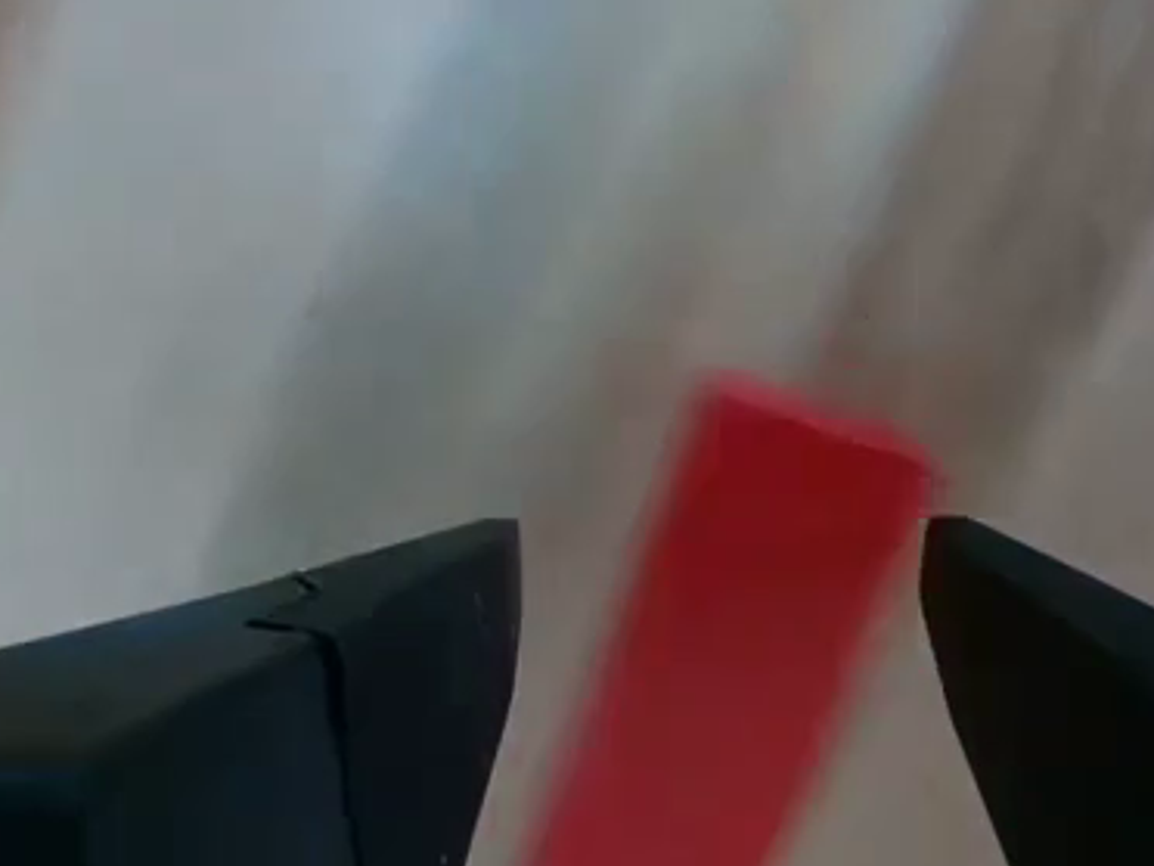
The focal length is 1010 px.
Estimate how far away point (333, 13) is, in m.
0.116
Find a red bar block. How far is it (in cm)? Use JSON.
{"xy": [795, 504], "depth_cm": 12.9}
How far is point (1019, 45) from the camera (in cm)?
12.0
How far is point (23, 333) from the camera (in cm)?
12.2
